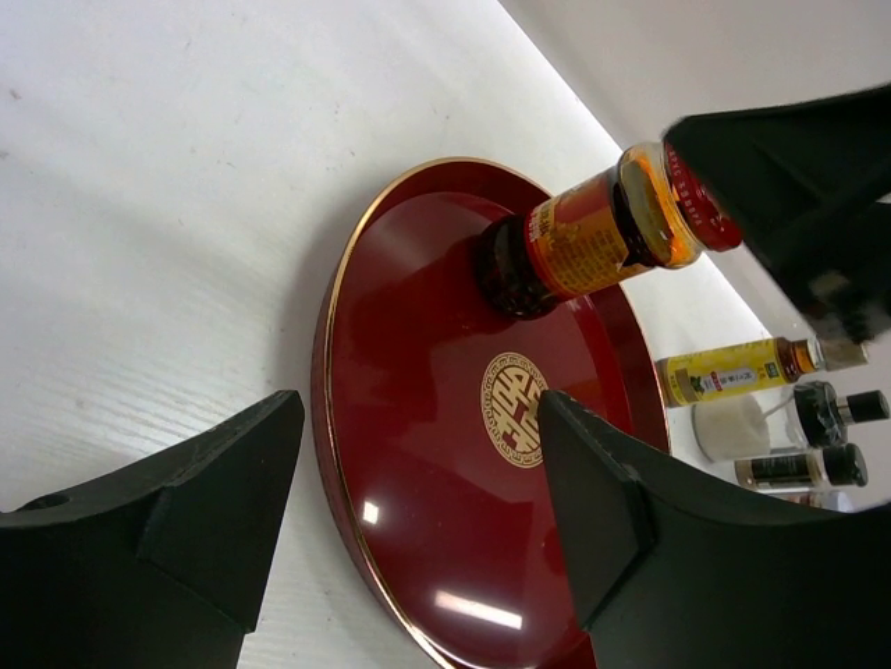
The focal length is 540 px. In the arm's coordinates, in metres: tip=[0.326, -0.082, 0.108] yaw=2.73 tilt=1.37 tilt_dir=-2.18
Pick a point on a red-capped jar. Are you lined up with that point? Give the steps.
Red-capped jar: at (645, 215)
Going straight down, the gripper lands at: (256, 453)
Offset right in the image ≈ 0.120 m
Offset up in the image ≈ 0.112 m
Image right, in the arm's axes = (cos(yaw), sin(yaw)) = (cos(2.73), sin(2.73)) = (-0.916, 0.400)
Image up, in the arm's axes = (-sin(yaw), cos(yaw)) = (-0.400, -0.916)
Move = offset right × image right + offset up × image up = 0.120 × (-0.916, 0.400) + 0.112 × (-0.400, -0.916) = (-0.155, -0.055) m
Target = tip + move = (0.326, -0.082) + (-0.155, -0.055) = (0.171, -0.137) m
Distance to move = √((-0.155)² + (-0.055)²) = 0.164 m
Lined up (within 0.02 m)? 0.164 ≥ 0.02, so no
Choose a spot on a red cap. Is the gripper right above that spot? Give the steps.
Red cap: at (710, 223)
Going straight down, the gripper lands at: (256, 453)
Offset right in the image ≈ 0.131 m
Offset up in the image ≈ 0.100 m
Image right, in the arm's axes = (cos(yaw), sin(yaw)) = (cos(2.73), sin(2.73)) = (-0.916, 0.400)
Image up, in the arm's axes = (-sin(yaw), cos(yaw)) = (-0.400, -0.916)
Move = offset right × image right + offset up × image up = 0.131 × (-0.916, 0.400) + 0.100 × (-0.400, -0.916) = (-0.160, -0.039) m
Target = tip + move = (0.326, -0.082) + (-0.160, -0.039) = (0.166, -0.121) m
Distance to move = √((-0.160)² + (-0.039)²) = 0.165 m
Lined up (within 0.02 m)? 0.165 ≥ 0.02, so no
